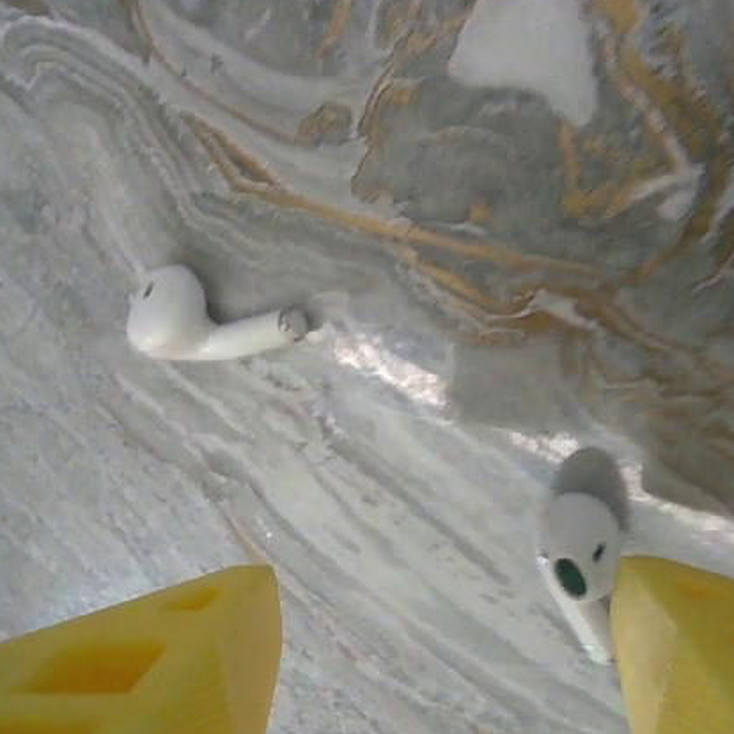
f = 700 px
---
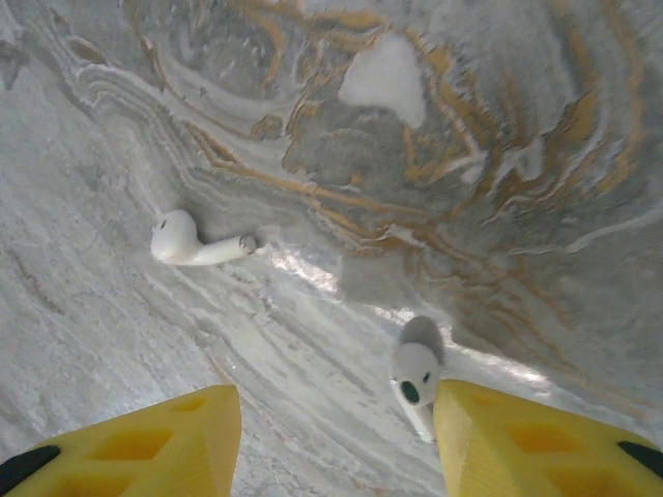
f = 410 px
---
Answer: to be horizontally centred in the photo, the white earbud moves right.
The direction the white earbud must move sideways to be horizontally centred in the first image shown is right.
